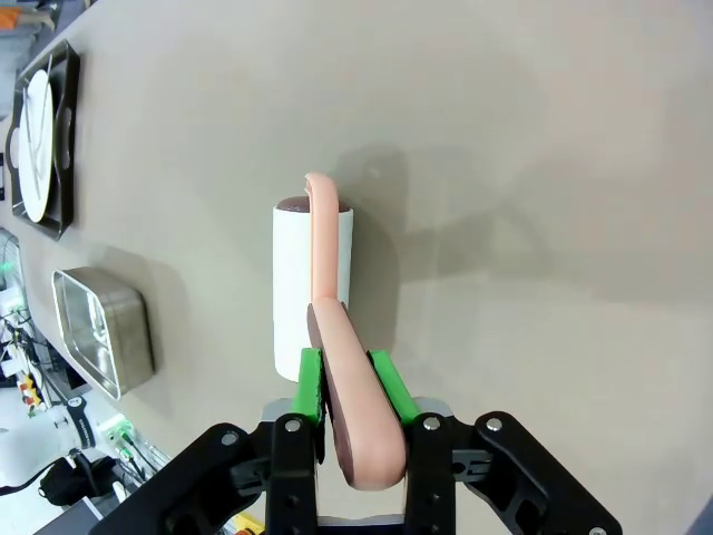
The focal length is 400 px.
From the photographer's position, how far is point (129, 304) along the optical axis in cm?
36.8

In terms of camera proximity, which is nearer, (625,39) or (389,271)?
(625,39)

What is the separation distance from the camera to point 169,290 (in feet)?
1.180

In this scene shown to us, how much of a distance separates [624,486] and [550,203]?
0.177 m

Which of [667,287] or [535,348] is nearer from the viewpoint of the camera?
[667,287]

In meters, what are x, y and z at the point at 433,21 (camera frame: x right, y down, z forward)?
(0.042, -0.139, 0.188)

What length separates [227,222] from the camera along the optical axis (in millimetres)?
298

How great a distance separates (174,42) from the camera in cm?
29.4

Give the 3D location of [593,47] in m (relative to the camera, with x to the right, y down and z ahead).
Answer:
(0.115, -0.111, 0.151)

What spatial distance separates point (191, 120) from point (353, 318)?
211 mm

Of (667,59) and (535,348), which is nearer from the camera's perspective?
(667,59)

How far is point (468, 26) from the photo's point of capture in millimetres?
180

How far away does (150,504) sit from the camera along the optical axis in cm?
7.2

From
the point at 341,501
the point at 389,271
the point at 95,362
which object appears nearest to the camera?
the point at 389,271

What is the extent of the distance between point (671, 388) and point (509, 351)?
0.319 ft

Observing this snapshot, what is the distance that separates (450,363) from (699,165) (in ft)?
0.577

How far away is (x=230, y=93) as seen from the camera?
10.67 inches

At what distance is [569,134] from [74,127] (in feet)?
1.868

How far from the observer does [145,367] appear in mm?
396

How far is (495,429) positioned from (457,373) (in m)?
0.128

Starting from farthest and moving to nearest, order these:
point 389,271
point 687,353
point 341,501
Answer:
point 341,501 > point 389,271 > point 687,353

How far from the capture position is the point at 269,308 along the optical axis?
0.961 ft

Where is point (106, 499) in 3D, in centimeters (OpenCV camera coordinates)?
(-195.5, 174.6, 235.0)
